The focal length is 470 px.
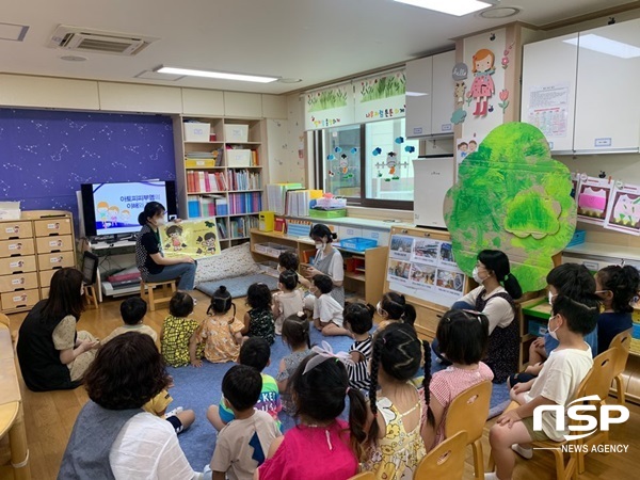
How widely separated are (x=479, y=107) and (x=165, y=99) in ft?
12.0

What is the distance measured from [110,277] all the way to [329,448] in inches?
187

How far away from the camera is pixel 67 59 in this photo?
13.6 feet

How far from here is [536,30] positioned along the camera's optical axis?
3.50m

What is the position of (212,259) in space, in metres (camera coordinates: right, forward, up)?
(-1.39, 6.09, -0.26)

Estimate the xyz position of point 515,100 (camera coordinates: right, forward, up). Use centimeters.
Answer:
(146, 350, 104)

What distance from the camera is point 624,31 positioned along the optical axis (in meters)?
2.89

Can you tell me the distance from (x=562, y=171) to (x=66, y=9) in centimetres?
328

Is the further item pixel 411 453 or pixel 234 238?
pixel 234 238

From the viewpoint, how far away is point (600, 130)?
120 inches

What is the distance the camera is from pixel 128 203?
5.46 metres

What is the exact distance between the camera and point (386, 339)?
1.60m

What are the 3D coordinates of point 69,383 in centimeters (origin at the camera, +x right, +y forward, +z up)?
(-169, 318, -97)

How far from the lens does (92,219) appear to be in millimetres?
5273

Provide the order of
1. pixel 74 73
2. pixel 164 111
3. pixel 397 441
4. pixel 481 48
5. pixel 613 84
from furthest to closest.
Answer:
pixel 164 111 > pixel 74 73 > pixel 481 48 > pixel 613 84 > pixel 397 441

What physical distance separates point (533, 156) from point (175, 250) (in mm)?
3689

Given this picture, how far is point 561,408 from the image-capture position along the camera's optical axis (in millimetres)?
1871

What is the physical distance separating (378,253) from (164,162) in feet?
10.2

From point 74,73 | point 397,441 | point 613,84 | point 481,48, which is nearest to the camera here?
point 397,441

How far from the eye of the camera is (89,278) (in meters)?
4.96

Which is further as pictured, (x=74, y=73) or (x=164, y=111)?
(x=164, y=111)

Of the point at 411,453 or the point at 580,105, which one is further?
the point at 580,105

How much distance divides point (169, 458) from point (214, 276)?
4.82 metres
